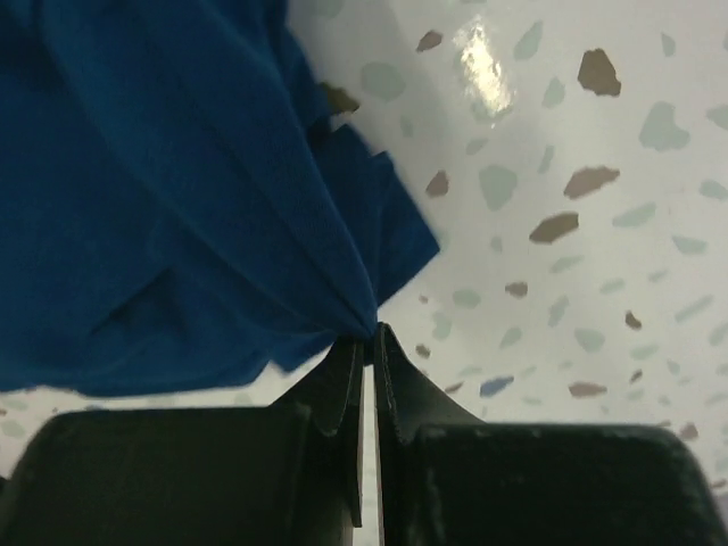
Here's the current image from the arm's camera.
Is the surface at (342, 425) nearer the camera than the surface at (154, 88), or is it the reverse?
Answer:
The surface at (342, 425)
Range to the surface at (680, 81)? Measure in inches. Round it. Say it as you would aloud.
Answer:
Six inches
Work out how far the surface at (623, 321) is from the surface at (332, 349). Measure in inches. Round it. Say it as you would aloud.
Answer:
Seven inches
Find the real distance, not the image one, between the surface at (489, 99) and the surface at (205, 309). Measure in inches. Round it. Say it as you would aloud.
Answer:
Six inches
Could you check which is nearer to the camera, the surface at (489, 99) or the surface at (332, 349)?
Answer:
The surface at (332, 349)
